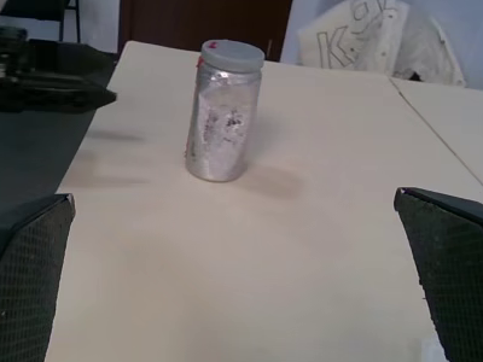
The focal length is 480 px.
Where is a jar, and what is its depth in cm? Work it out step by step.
Location: (222, 110)
Endpoints: (212, 182), (234, 41)
Size in pixels = sqrt((234 - 212)^2 + (182 - 41)^2) = 143 px
Actual size ≈ 11.6 cm
Distance from the camera = focal length * actual size / size in pixels = 480 * 11.6 / 143 = 38.9 cm
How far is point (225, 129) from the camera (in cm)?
38.8
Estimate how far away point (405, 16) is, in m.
1.381
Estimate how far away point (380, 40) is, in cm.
136.4
